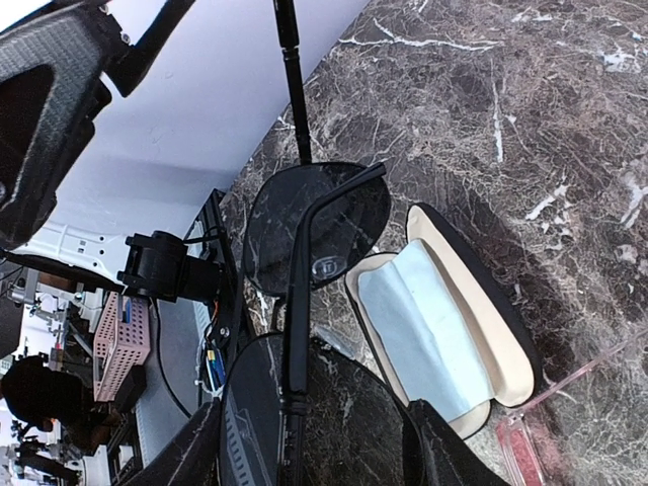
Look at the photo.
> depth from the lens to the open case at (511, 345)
16.5 cm
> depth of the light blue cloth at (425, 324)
24.6 cm
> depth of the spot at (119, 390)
69.7 cm
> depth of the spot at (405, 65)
35.7 cm
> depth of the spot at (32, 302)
68.2 cm
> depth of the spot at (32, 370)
199.2 cm
